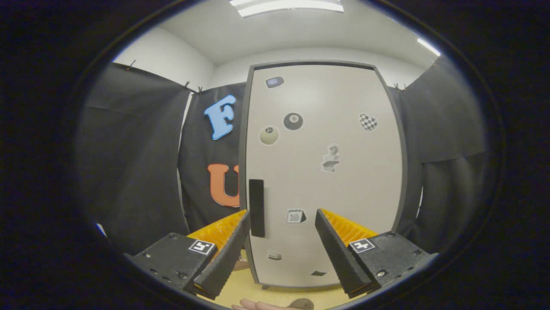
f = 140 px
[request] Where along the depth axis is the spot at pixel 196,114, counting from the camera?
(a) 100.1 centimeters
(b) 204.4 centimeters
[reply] (a) 100.1 centimeters
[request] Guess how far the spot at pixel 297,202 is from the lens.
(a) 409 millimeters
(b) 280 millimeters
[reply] (b) 280 millimeters
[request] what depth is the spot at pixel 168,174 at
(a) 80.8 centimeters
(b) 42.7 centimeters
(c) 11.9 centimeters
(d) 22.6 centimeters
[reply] (a) 80.8 centimeters
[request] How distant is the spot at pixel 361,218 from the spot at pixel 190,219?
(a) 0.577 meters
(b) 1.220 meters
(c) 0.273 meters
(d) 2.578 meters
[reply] (b) 1.220 meters
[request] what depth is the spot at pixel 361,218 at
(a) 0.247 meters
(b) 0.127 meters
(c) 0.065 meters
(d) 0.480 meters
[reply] (a) 0.247 meters
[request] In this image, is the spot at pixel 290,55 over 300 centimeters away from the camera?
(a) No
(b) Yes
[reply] (a) No
